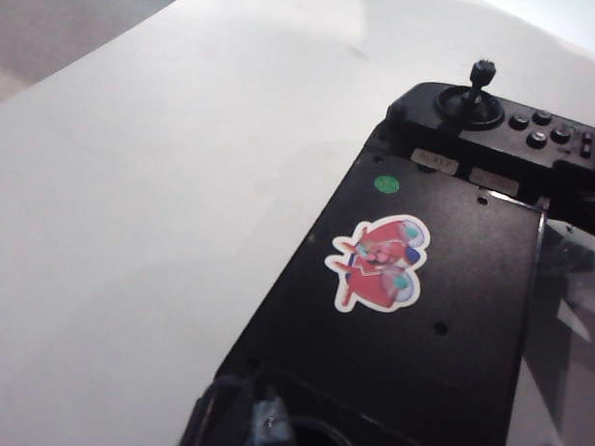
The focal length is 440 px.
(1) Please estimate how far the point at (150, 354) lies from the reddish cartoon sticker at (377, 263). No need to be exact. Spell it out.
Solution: Eighty-four millimetres
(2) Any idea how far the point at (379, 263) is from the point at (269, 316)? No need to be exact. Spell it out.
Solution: Forty-five millimetres
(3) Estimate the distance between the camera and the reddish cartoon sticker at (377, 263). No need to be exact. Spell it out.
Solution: One hundred fifty-seven millimetres
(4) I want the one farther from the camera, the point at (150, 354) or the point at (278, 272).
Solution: The point at (278, 272)
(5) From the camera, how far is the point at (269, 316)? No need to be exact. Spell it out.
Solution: One hundred thirty-seven millimetres
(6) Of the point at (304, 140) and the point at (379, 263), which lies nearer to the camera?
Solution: The point at (379, 263)
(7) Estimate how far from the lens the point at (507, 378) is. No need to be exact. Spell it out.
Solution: One hundred thirty-seven millimetres
